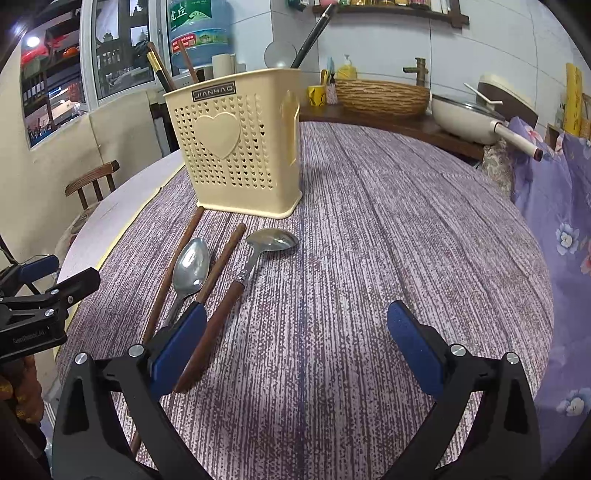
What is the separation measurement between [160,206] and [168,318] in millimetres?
204

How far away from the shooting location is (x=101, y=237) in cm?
24.8

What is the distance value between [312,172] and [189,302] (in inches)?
9.92

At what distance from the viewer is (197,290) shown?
0.573 feet

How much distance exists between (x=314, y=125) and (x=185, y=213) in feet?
1.529

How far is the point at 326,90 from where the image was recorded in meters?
0.928

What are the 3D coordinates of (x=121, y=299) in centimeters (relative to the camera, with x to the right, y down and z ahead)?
(-17.1, 6.0, 16.8)

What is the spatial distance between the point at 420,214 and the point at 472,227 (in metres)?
0.075

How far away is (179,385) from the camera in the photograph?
11.3 cm

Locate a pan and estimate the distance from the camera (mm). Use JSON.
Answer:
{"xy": [465, 118], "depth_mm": 463}

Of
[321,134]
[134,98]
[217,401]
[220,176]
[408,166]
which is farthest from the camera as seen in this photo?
[134,98]

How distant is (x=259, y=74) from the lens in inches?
5.85

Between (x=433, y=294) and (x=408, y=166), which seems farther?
(x=408, y=166)

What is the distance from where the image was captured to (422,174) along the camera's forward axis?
1.063ft

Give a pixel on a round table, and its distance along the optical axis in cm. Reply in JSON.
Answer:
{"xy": [369, 258], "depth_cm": 19.5}

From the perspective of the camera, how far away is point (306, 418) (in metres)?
0.100

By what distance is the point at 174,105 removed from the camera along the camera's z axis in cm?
18.7

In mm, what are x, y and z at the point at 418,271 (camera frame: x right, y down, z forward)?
(107, 29, 178)

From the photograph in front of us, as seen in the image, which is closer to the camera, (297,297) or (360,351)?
(360,351)
